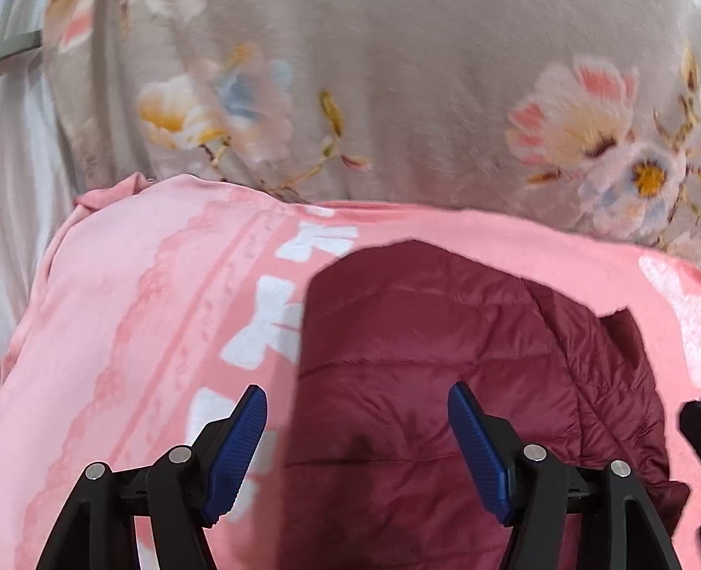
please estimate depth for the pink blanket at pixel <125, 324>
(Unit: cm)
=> 29.0 cm
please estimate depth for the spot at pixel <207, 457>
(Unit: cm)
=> 7.2 cm
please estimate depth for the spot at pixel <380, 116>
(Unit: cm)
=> 34.5 cm
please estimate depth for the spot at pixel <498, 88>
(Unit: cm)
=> 27.2 cm
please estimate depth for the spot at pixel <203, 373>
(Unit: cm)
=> 28.5 cm
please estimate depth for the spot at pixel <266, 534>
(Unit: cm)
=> 16.9 cm
